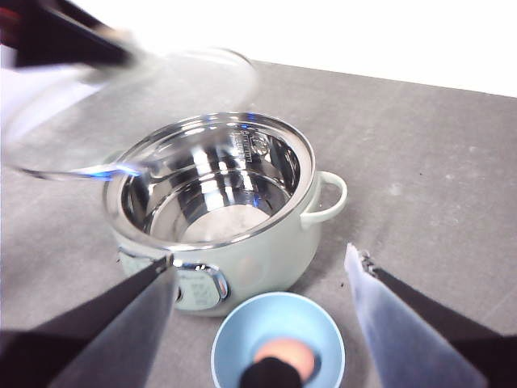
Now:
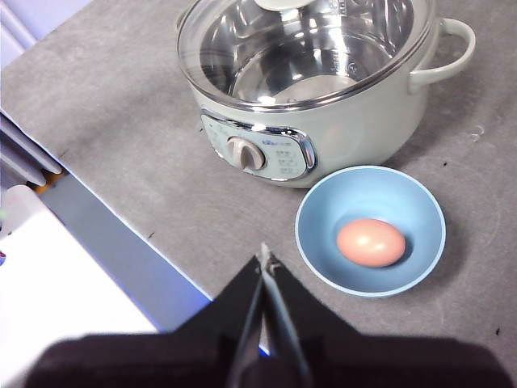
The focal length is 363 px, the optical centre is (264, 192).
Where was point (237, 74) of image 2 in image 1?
[155, 212]
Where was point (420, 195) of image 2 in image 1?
[321, 317]
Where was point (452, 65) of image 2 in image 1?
[332, 208]
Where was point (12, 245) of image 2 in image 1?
out of view
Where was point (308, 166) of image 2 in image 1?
[221, 297]
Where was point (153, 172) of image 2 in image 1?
[62, 308]
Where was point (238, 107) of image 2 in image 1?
[155, 247]
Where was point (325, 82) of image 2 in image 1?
[237, 213]
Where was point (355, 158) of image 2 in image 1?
[264, 285]
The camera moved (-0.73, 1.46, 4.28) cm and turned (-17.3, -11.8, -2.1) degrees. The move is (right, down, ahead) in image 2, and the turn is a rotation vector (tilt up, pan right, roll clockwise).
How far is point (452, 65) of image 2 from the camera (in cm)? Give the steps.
In image 1: (332, 208)
Lens distortion: small
Without the rotation = (332, 208) rotated by (17.3, 11.8, 2.1) degrees = (419, 98)
Parallax in x = 419 - 452 = -33 px
Pixels from centre = 419 - 264 = 155 px
Depth = (focal length · move right - pixels from centre · move ahead) / parallax = (363 · (-0.73) - 155 · 4.28) / (-33) = (-264.99 - 663.4) / (-33) = -928.39 / (-33) = 28.1 cm
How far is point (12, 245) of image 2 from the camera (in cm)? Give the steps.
In image 1: out of view, so can't triangulate
Depth ≈ 45.9 cm
